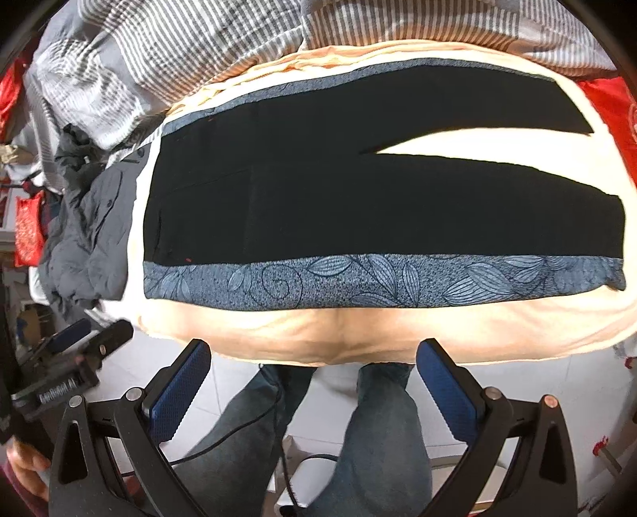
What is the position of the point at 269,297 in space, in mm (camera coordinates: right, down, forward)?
(-55, 34, 306)

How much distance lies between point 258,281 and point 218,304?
0.081 meters

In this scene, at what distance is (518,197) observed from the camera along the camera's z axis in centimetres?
21.2

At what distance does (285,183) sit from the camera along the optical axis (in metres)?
0.305

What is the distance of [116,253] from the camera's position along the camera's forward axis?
0.431 meters

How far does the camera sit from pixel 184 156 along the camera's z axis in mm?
373

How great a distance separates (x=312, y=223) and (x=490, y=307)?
237mm

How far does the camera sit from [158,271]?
0.366 meters

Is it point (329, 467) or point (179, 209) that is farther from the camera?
point (329, 467)

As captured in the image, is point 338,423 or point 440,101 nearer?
point 440,101

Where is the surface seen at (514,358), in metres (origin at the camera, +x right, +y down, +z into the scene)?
(0.281, 0.123, 0.239)

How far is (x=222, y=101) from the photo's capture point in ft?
1.244

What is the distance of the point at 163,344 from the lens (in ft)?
3.761

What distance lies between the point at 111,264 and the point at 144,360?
44.90 inches

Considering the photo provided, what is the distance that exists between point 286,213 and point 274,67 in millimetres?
318

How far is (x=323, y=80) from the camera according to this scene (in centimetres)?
33.2

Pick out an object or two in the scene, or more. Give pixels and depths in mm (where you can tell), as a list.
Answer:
- crumpled dark grey shirt (87, 238)
- cream sheet (318, 334): 324 mm
- striped grey duvet (179, 47)
